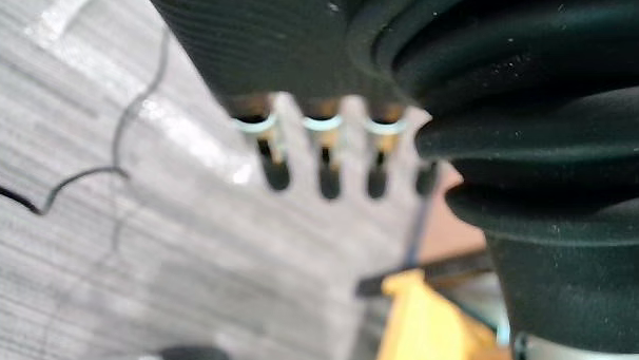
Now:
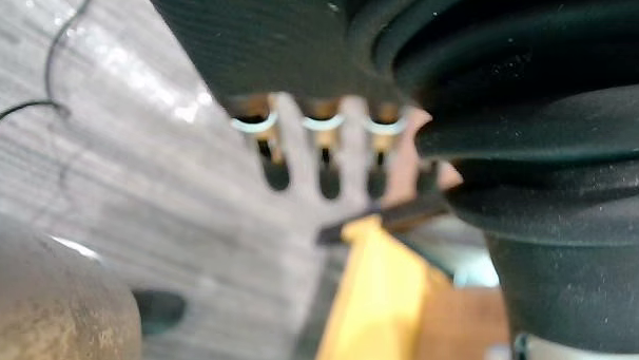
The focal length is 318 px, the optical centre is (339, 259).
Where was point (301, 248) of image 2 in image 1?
[339, 300]
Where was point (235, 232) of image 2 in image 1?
[278, 285]
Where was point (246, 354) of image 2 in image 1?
out of view
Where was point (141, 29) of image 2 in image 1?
[204, 103]
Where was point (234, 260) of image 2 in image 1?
[276, 313]
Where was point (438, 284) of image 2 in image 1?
[483, 341]
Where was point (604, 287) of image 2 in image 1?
on the gripper
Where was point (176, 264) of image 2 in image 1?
[222, 318]
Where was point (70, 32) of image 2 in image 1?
[142, 106]
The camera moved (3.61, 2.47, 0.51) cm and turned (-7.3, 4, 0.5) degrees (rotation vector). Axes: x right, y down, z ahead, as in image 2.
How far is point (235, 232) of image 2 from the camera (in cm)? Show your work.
In image 1: (278, 285)
Lens distortion: small
Corrected for the turn = (278, 285) rotated by (7.3, -4, -0.5) degrees = (255, 245)
Disparity in x = 255 - 235 = 20 px
Pixels from centre = 255 - 339 = -84 px
Depth = (focal length × move right - pixels from centre × move ahead) / disparity = (318 × 3.61 - (-84) × 0.51) / 20 = (1147.98 - (-42.84)) / 20 = 1190.82 / 20 = 59.5 cm
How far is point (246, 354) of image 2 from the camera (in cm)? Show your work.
In image 1: out of view, so can't triangulate
Estimated depth ≈ 59.6 cm
